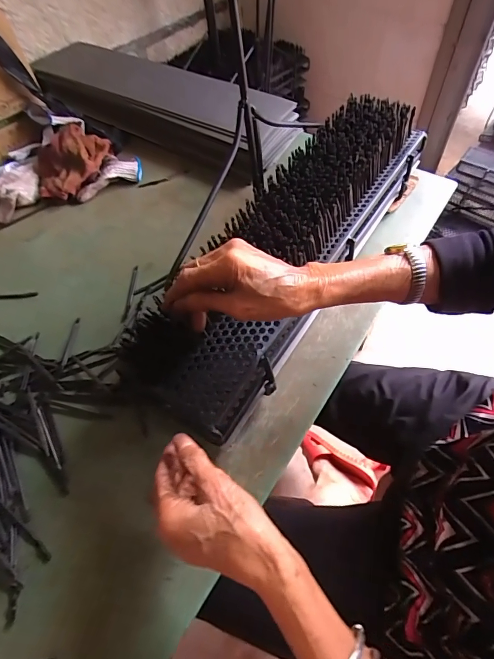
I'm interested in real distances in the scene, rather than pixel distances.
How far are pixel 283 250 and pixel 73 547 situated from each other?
0.379 metres

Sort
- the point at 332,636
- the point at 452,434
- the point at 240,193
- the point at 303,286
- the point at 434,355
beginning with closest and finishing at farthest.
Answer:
the point at 332,636, the point at 303,286, the point at 452,434, the point at 240,193, the point at 434,355

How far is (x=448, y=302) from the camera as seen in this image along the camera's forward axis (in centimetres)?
39.7

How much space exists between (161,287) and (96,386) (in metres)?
0.171

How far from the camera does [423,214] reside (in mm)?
644

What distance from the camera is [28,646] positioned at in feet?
1.222

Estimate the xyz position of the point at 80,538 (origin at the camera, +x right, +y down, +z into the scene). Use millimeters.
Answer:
(-168, 209, 414)

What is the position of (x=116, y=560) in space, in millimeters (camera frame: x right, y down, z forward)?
(-126, 224, 399)

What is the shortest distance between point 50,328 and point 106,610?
1.143 feet

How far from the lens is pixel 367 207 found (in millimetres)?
528

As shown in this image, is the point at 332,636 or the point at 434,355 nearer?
the point at 332,636

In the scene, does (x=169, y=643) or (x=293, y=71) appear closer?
(x=169, y=643)

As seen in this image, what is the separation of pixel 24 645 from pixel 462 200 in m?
1.581

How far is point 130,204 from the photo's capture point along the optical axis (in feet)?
2.348

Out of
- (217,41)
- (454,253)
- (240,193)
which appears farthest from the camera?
(217,41)

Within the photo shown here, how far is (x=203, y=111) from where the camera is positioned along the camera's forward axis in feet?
2.623

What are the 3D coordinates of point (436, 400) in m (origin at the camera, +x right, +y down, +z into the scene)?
(0.250, 0.092, 0.493)

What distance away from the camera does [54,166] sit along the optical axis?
71.5cm

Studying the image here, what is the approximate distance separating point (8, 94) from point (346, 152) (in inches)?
24.67

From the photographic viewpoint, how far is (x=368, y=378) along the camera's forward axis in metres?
0.559

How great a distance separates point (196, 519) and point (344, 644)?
0.405 feet

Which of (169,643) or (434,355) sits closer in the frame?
(169,643)

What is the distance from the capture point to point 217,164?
0.755 meters
